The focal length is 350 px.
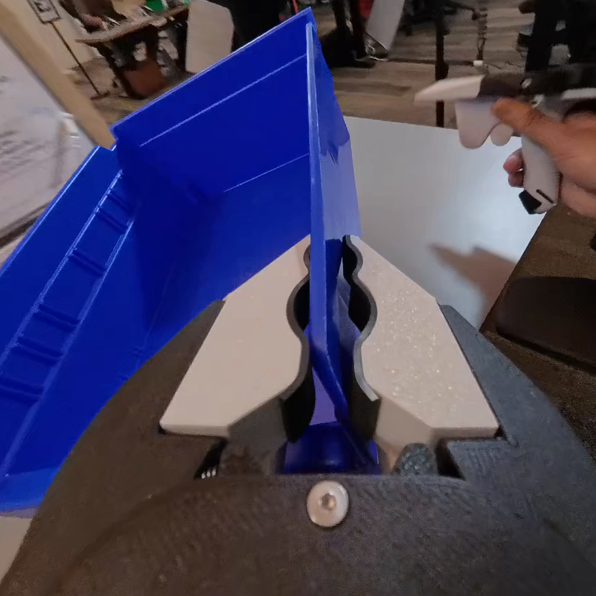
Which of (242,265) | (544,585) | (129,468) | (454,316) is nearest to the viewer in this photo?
(544,585)

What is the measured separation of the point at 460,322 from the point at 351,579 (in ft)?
0.198

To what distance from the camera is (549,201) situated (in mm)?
293

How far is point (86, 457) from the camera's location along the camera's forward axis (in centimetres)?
6.7

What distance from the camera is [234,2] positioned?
210.7 cm

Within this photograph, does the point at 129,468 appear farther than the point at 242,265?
No

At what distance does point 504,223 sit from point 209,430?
425 millimetres

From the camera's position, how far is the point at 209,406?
7.2cm

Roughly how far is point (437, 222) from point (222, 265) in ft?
0.912

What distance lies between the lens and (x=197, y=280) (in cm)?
29.5

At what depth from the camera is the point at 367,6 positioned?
300.2 cm

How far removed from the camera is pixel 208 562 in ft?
0.162

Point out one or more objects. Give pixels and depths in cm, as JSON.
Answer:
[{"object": "empty blue plastic bin", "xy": [171, 226], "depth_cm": 34.2}]

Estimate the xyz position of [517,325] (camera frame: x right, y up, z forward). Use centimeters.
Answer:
(18.5, -2.1, 27.4)

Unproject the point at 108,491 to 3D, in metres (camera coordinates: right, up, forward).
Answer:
(-0.029, -0.030, 0.062)

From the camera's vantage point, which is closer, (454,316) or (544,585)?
(544,585)

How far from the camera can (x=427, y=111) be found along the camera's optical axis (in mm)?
2042

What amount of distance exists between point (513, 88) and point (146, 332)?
354 millimetres
